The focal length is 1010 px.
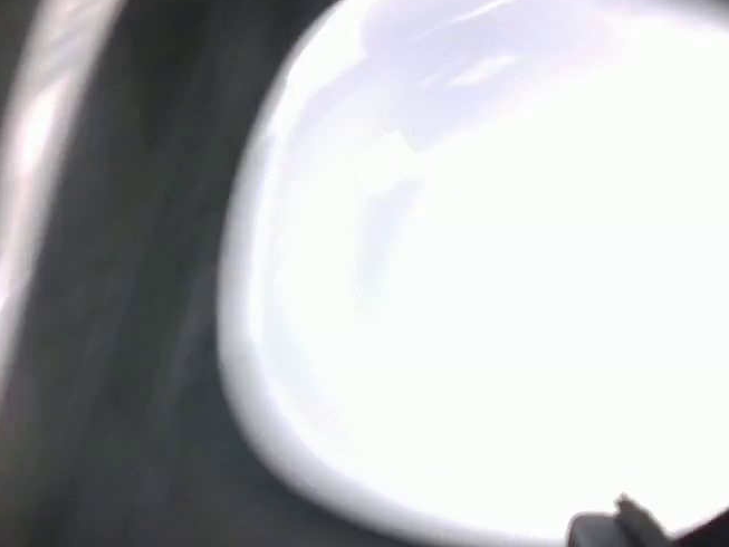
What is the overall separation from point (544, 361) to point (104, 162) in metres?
0.120

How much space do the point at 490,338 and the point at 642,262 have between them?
0.041 metres

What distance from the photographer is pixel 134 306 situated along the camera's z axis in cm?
24.7

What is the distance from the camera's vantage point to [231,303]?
0.228m

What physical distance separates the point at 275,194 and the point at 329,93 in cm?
2.8

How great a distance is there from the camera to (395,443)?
0.223 m

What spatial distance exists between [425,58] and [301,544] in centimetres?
12.0

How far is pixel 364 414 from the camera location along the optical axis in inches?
8.86

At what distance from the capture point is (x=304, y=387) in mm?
220

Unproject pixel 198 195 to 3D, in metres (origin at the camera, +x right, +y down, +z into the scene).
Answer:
(-0.042, -0.019, 0.255)

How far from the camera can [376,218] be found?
25.3 cm

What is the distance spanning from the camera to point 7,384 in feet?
0.787

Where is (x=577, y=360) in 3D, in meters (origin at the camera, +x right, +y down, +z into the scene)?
(0.052, 0.021, 0.247)

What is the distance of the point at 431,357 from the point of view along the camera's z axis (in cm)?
24.7

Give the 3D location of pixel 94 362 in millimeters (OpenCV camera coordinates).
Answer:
(-65, 21, 243)

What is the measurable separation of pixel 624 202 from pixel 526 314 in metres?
0.037

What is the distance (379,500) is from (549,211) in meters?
0.091

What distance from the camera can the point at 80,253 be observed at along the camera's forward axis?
0.249 meters
